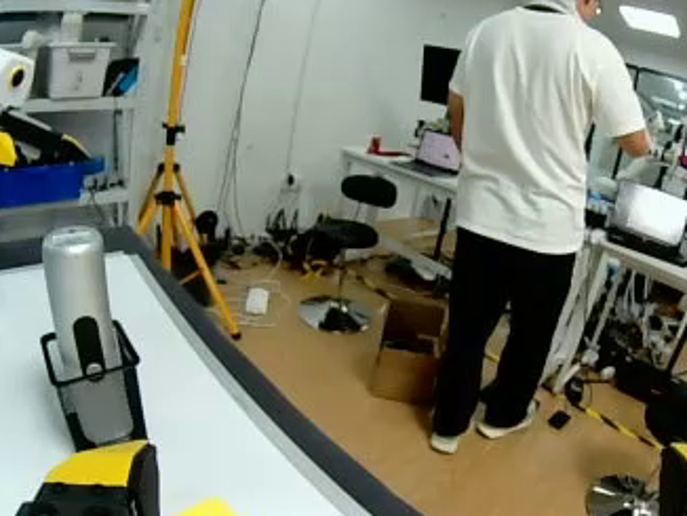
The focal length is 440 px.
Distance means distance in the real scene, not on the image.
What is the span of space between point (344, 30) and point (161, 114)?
4.899 feet

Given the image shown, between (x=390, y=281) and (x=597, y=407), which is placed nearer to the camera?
(x=597, y=407)

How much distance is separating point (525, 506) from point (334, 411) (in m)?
0.770

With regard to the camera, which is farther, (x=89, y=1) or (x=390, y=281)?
(x=390, y=281)

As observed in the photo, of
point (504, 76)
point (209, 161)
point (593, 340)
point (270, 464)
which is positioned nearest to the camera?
point (270, 464)

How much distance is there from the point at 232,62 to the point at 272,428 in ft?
8.619

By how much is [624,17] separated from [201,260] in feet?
14.786

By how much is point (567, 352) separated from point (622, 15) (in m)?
3.801

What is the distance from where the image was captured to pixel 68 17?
1.410 meters

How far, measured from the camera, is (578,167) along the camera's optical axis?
1007 mm

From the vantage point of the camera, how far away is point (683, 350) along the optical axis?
223.4 cm

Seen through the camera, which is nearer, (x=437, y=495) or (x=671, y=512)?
(x=671, y=512)

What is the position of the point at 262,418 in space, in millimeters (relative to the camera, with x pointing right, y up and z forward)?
(-84, -158, 419)

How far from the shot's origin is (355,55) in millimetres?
3102

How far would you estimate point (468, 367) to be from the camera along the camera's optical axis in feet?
4.308

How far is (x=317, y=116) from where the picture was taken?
3.100 meters

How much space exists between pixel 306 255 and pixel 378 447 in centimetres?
148.9

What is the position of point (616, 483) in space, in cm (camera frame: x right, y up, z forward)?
(93.6, -81.3, 120.7)

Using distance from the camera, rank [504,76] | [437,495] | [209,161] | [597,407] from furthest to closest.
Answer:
1. [209,161]
2. [597,407]
3. [437,495]
4. [504,76]

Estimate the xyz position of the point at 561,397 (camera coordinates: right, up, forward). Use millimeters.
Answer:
(969, -637, 1766)

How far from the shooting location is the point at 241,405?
0.432 m

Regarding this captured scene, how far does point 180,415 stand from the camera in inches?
15.75

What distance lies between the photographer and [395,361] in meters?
1.607
